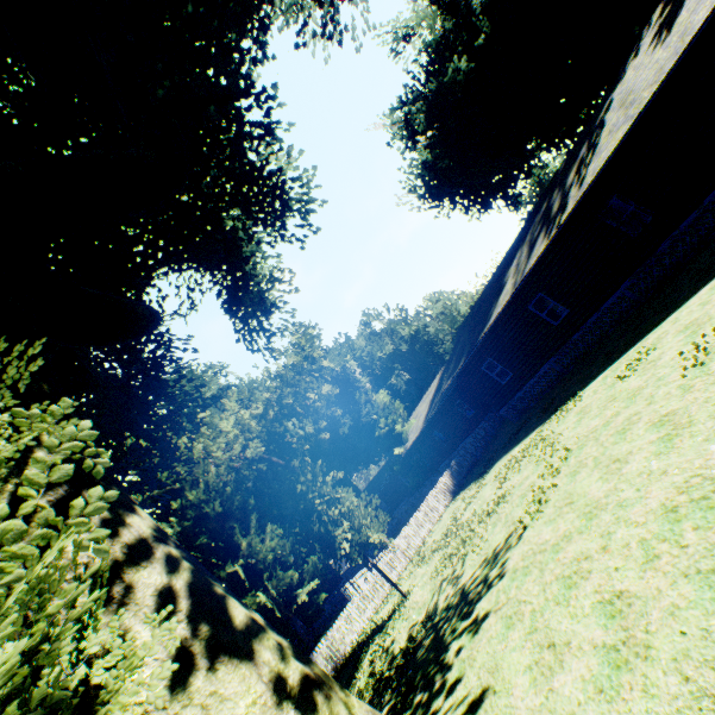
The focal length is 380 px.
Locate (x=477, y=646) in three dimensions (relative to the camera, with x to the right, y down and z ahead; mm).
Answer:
(2288, 5526, 7242)

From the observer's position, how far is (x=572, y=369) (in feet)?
63.6

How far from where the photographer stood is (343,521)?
49.9 ft

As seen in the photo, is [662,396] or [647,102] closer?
[662,396]

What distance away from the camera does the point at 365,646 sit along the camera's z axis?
15340mm

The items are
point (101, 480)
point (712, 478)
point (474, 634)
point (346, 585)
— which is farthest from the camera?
point (346, 585)

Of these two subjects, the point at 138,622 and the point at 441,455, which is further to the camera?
the point at 441,455

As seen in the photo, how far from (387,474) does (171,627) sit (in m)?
42.6

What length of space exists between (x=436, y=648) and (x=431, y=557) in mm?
7785

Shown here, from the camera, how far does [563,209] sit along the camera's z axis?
15890 mm

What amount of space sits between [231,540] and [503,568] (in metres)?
27.6

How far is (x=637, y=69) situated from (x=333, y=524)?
20806 mm

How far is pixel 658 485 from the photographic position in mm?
5921

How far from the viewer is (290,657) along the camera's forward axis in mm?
4417

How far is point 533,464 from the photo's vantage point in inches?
514

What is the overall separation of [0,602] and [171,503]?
3611 cm

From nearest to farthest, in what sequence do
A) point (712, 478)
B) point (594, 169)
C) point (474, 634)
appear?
point (712, 478), point (474, 634), point (594, 169)

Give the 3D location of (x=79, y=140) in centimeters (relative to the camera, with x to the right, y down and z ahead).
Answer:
(-1343, -1041, 1821)

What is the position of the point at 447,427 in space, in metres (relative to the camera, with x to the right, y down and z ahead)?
(7.94, 6.23, 33.60)

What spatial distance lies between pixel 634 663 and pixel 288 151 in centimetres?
1781

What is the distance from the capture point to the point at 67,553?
437 cm

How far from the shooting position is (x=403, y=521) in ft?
138

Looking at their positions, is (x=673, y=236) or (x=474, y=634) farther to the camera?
(x=673, y=236)
